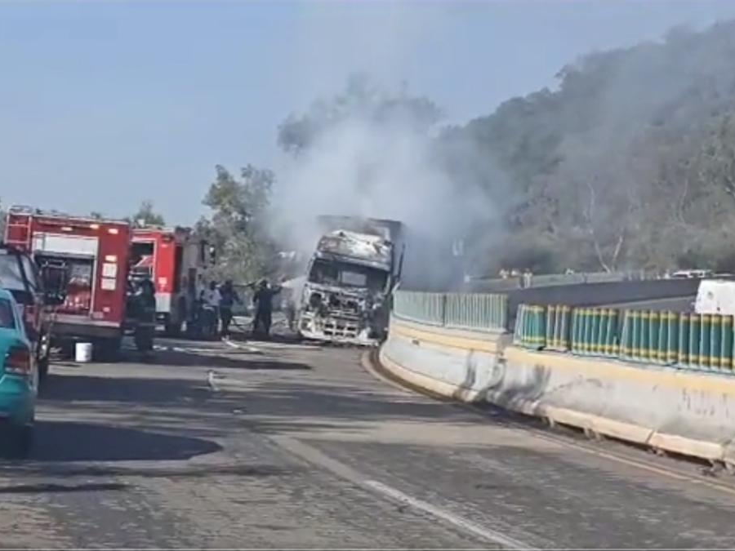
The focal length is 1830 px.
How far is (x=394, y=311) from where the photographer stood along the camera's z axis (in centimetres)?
4131

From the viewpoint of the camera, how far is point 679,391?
19.5 m

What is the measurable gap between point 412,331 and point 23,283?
38.0ft

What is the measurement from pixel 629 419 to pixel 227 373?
503 inches

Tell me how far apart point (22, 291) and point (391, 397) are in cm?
642

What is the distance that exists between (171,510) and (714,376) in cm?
770

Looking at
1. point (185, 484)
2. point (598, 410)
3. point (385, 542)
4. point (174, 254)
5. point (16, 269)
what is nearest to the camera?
point (385, 542)

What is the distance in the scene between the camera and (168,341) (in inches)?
1820

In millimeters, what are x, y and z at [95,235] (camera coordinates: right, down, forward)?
(-5162, -761, 34593)

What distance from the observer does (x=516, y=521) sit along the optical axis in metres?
13.2

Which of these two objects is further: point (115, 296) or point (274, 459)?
point (115, 296)

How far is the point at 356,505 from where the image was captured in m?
13.7

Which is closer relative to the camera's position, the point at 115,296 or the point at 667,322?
the point at 667,322

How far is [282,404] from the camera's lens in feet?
82.2

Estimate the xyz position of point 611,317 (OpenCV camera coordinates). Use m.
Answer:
(3.00, 0.51, 22.56)

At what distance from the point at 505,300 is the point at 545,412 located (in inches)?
205

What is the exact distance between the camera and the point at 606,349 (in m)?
22.5

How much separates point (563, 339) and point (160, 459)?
348 inches

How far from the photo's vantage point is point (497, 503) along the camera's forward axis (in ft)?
47.1

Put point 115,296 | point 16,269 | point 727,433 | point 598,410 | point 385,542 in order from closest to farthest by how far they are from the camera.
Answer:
point 385,542 < point 727,433 < point 598,410 < point 16,269 < point 115,296

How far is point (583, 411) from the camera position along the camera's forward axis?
22188mm

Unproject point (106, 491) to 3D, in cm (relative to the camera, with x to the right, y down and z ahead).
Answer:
(-200, 166, 1394)

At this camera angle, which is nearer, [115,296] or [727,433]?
[727,433]
